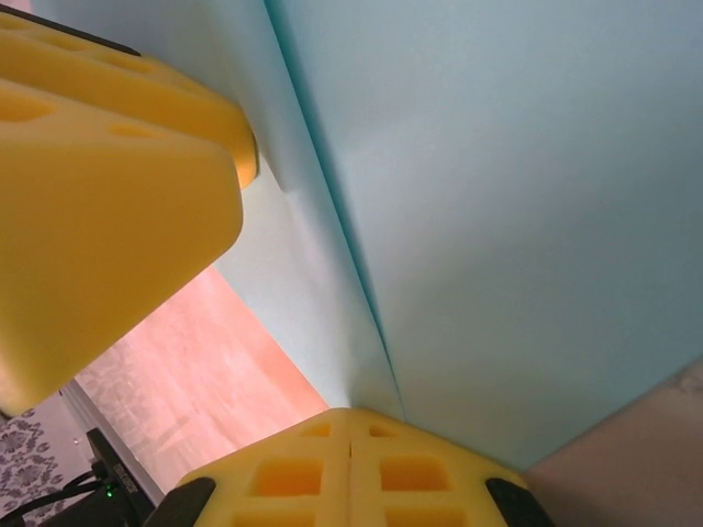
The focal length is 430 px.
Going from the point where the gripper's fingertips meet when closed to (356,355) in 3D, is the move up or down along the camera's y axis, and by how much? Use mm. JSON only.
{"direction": "up", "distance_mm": 18}

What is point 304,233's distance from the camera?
0.085 metres

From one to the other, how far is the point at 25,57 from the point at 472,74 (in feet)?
0.218

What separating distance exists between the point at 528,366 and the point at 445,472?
22mm

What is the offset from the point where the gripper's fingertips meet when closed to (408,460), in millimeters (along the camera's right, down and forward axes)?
(8, -4, -23)

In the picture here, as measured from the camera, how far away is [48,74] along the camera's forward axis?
0.067m

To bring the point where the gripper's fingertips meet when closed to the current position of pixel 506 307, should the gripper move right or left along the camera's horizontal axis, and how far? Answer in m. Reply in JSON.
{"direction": "right", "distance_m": 0.021}

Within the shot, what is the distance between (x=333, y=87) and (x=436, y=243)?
0.099ft

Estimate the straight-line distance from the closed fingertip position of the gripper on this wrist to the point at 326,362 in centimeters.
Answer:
1.6

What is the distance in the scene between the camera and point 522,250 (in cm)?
5.6

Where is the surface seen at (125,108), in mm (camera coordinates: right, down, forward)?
(-37, -26, 70)

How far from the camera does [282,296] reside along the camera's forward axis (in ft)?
0.323

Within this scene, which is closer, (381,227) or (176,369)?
(381,227)

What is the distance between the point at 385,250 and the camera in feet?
0.239

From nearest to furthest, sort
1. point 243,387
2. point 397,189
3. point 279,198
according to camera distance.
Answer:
point 397,189 → point 279,198 → point 243,387

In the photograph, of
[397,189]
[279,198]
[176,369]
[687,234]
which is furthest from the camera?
[176,369]

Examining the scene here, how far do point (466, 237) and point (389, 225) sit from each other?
0.014 metres

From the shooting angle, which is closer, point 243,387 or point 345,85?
point 345,85

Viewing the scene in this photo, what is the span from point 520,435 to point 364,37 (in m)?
0.063

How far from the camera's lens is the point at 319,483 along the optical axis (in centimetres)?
7.1

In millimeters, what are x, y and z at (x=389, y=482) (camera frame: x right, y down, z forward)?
(6, 35, 71)

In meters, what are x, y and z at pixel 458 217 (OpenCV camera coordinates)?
(0.015, -0.007, 0.061)

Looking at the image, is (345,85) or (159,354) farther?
(159,354)

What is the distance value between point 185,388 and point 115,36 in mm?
125

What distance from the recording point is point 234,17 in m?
0.078

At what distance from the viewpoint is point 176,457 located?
22.0 centimetres

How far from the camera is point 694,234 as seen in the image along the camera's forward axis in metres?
0.043
